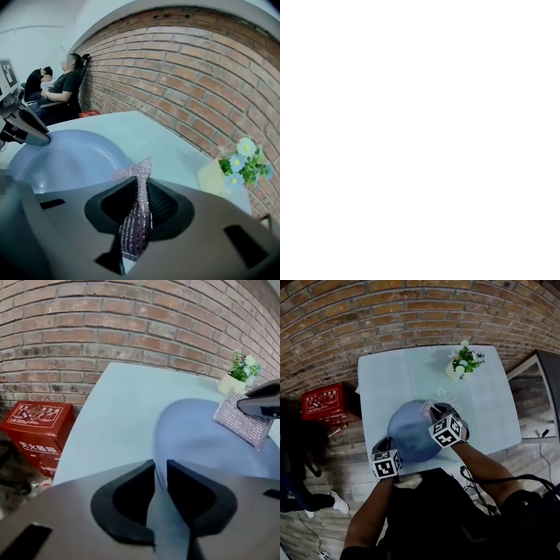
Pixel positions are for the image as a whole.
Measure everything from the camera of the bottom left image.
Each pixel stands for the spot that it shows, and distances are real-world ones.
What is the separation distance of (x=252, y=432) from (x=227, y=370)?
1.682 feet

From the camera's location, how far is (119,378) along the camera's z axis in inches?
12.03

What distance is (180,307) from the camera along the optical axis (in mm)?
278

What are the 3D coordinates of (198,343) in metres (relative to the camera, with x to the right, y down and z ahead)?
(0.250, -0.338, 0.377)

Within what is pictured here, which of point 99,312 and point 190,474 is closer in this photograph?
point 190,474

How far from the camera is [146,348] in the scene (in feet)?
1.286

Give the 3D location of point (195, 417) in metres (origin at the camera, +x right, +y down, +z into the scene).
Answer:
(0.100, -0.003, 0.184)

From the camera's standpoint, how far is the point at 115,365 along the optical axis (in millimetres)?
396

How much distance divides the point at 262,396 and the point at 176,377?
1.024 ft

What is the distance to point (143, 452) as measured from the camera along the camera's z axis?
145mm

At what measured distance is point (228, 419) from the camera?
18.4 cm

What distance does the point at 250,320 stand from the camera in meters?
0.261

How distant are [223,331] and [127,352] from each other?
1.501ft

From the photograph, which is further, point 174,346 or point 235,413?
point 174,346

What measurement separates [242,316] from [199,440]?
0.673 m

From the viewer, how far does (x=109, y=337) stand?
0.357 meters

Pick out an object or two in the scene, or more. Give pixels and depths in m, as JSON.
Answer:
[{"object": "scrubber", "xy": [242, 421], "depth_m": 0.168}, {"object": "plate", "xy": [219, 444], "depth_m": 0.155}]

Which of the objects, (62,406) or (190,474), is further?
(62,406)
